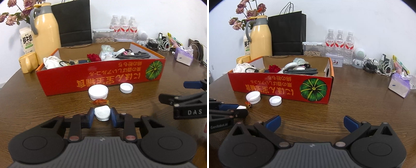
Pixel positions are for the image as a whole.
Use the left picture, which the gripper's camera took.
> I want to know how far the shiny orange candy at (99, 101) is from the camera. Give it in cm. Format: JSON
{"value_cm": 18.2}
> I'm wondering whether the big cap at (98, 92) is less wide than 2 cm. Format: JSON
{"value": false}
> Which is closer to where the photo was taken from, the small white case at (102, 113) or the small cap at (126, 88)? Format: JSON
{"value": "small white case"}
